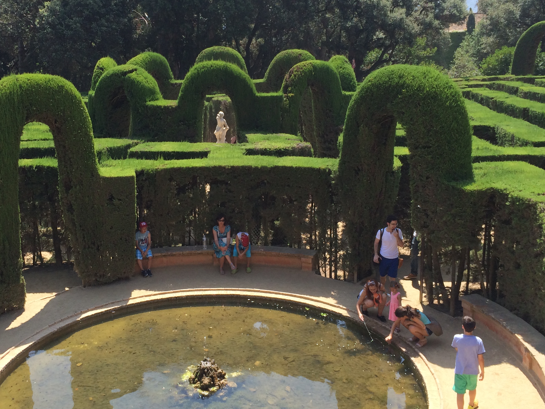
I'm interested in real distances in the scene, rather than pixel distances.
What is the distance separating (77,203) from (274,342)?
195 inches

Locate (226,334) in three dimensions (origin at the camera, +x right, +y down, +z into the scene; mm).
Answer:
(-832, 2342, 10666)

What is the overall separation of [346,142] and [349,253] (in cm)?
243

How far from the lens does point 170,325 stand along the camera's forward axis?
11.0 meters

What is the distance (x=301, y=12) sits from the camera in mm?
39415

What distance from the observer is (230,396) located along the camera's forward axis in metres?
8.73

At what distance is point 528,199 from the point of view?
32.5ft

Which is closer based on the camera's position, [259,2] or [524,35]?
[524,35]

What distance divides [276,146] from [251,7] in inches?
1021

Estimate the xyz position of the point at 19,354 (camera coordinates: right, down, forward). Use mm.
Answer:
(-4246, 2516, 9682)

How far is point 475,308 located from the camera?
1079cm

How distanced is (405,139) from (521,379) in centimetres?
853

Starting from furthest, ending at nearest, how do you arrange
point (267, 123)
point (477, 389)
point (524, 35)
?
point (524, 35)
point (267, 123)
point (477, 389)

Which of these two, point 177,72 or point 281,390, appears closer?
point 281,390

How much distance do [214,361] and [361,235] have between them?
15.2ft

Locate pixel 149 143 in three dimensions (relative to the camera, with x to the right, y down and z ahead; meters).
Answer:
(-3.57, -1.75, 16.65)

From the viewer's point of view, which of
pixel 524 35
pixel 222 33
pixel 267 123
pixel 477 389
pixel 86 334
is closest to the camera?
pixel 477 389

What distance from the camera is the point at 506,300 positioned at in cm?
1082

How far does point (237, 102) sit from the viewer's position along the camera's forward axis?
2081 centimetres

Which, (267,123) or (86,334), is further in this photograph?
(267,123)

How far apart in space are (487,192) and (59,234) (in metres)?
9.48

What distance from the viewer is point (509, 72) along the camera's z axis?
38.0 m

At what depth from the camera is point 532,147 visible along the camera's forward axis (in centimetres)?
1455
